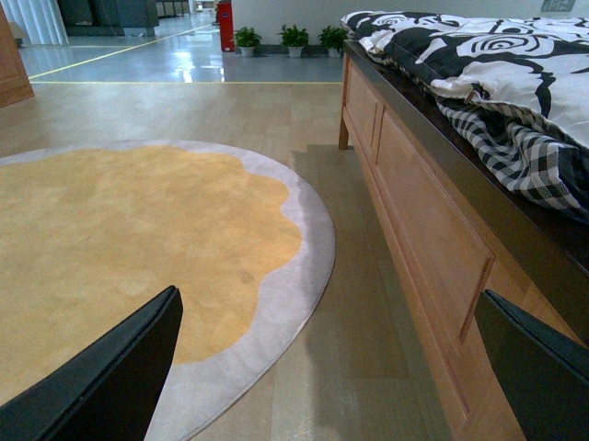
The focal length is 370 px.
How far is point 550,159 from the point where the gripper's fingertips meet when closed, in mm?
250

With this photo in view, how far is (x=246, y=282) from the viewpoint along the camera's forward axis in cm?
84.6

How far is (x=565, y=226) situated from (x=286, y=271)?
66.5cm

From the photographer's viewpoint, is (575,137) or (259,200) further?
(259,200)

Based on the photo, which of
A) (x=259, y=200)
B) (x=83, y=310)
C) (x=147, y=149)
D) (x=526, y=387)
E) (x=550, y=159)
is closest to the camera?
(x=526, y=387)

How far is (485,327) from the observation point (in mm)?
98

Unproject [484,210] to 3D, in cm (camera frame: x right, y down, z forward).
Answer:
(18.3, -1.4, 35.2)

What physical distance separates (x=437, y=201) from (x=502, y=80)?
0.582 ft

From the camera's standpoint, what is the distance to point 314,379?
25.26 inches

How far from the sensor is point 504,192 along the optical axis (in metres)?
0.32

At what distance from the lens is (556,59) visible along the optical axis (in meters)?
0.37

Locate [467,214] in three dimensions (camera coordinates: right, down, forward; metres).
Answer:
(0.195, -0.013, 0.413)

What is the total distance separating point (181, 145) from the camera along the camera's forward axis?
4.968 ft

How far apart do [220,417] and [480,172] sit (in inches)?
20.36

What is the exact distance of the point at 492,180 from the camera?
1.095 feet

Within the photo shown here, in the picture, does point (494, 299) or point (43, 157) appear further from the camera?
point (43, 157)

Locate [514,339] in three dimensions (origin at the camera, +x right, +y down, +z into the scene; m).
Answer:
(0.052, 0.027, 0.086)

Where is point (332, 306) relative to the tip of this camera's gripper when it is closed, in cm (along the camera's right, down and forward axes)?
(7.5, 15.4, 69.8)

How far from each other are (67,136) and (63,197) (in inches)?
27.08

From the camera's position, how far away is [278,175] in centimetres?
130.8

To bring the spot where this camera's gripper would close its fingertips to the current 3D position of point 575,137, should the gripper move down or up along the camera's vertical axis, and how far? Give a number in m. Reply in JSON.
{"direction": "up", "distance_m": 0.086}

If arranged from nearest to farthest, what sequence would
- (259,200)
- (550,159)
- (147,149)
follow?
(550,159), (259,200), (147,149)

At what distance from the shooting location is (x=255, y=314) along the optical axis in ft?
2.52

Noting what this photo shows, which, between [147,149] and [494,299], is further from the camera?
[147,149]

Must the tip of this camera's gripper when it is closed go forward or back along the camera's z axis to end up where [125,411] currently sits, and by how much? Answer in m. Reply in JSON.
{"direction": "back", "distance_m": 0.028}

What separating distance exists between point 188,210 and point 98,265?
0.956 feet

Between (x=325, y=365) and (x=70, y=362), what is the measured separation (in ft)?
2.13
